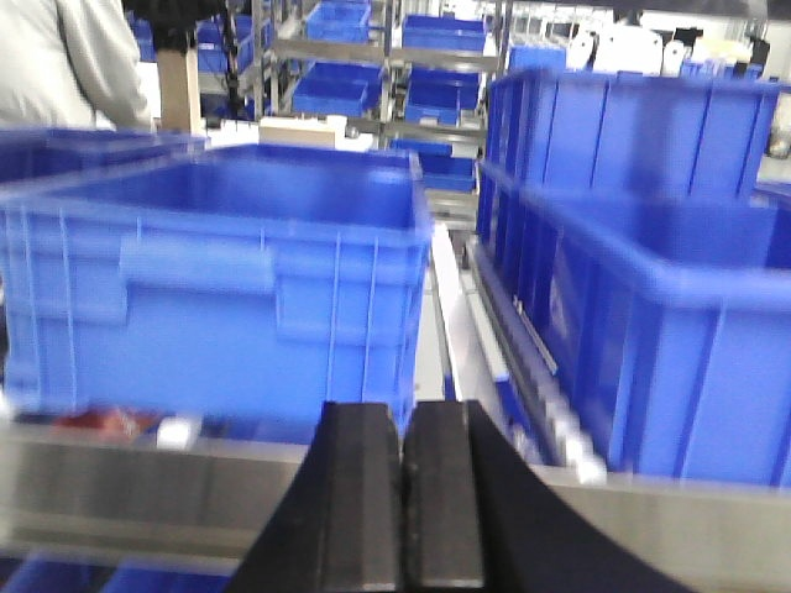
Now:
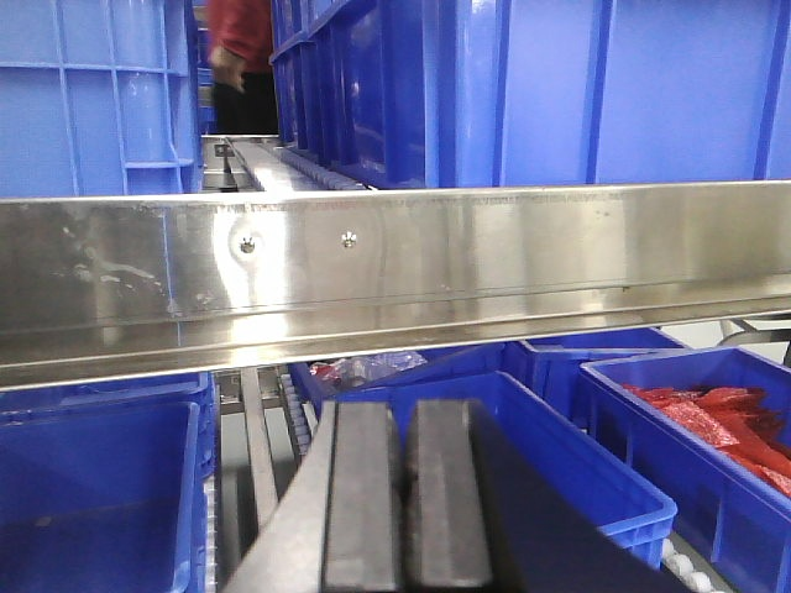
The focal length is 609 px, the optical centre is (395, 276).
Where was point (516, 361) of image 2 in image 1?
hidden
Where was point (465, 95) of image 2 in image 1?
[658, 394]
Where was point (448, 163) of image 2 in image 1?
[634, 435]
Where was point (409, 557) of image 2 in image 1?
on the gripper
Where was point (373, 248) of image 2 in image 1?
hidden
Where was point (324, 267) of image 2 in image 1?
hidden
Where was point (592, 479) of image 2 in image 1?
out of view
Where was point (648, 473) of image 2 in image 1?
out of view
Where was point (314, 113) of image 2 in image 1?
[514, 248]
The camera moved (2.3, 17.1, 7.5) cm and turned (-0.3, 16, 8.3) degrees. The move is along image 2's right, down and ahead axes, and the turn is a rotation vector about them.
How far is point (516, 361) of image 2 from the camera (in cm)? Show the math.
In image 1: hidden, so can't triangulate
Depth by eye ≈ 98.8 cm
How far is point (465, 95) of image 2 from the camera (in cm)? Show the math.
In image 1: (658, 394)
Lens distortion: small
Without the rotation = (658, 394) rotated by (0.3, -16, -8.3) degrees = (487, 357)
Parallax in y = 357 - 95 = 262 px
Pixels from centre = 357 - 276 = 81 px
Depth = (focal length * move down - pixels from centre * move ahead) / parallax = (609 * 17.1 - 81 * 7.5) / 262 = (10413.9 - 607.5) / 262 = 9806.4 / 262 = 37.4 cm
